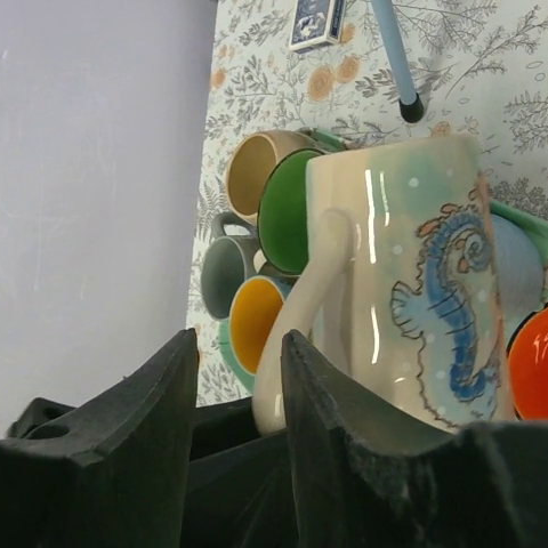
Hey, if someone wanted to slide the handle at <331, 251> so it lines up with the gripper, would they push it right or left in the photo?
left
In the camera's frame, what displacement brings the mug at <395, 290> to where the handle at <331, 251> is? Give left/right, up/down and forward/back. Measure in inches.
left by 1.0; up by 0.6; forward by 0.2
